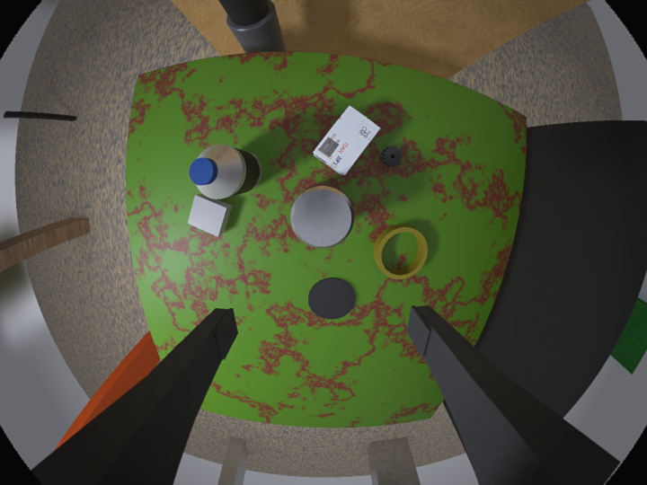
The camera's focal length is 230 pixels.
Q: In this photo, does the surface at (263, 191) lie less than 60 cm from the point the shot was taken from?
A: yep
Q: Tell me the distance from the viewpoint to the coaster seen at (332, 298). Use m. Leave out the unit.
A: 0.408
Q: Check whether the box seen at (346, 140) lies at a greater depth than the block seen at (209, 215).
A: nope
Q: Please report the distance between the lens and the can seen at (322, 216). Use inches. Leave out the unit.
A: 10.2
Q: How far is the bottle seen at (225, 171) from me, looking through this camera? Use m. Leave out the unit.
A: 0.235
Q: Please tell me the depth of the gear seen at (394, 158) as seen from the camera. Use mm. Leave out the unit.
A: 332
